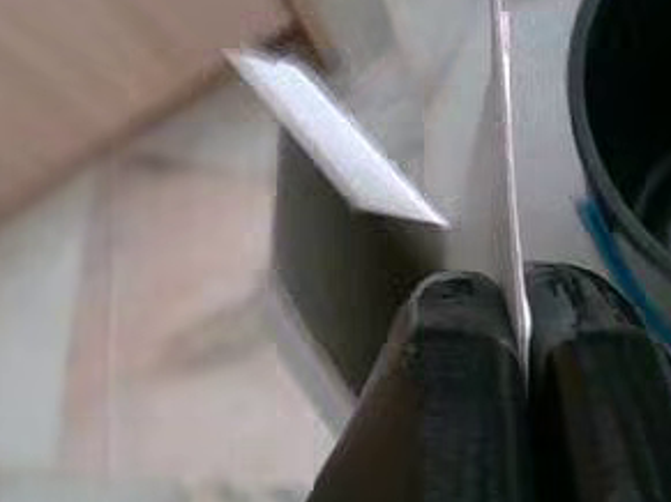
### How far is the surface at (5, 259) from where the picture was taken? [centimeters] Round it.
89 cm

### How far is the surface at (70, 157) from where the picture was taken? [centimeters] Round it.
80 cm

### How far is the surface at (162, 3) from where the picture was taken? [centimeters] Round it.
69 cm

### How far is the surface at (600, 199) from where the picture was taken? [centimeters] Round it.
46 cm

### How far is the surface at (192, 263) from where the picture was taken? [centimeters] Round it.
83 cm

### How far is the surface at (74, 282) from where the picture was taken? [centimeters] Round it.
86 cm

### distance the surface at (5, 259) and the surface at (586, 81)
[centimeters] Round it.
60 cm

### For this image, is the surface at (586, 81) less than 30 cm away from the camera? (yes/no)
no

